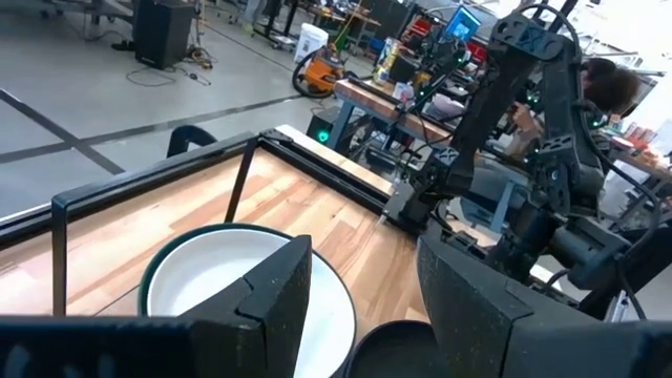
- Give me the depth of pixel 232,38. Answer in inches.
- 203.9 in.
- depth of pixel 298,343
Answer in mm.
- 87 mm.
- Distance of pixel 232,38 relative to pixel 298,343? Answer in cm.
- 585.0 cm.
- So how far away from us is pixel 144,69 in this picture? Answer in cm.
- 303.1 cm.
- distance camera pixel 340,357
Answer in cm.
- 29.4 cm.
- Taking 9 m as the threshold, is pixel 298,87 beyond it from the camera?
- No.
